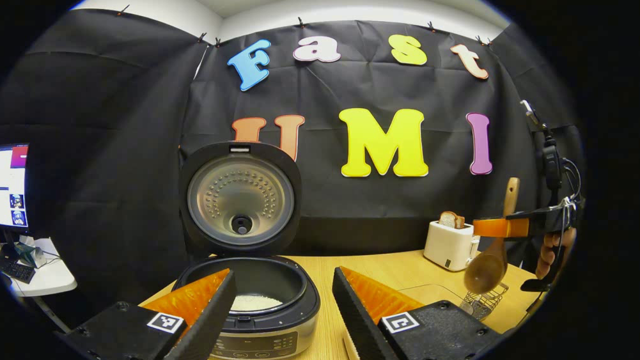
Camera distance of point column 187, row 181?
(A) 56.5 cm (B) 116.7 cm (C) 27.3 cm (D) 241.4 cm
C

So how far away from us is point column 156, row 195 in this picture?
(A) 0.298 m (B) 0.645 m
B

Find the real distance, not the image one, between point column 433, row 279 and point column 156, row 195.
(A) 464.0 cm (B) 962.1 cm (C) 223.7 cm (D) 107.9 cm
D

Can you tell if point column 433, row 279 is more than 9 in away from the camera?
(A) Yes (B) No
A

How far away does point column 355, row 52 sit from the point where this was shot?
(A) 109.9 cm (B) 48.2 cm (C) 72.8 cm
C

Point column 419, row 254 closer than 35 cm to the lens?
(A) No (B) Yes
A

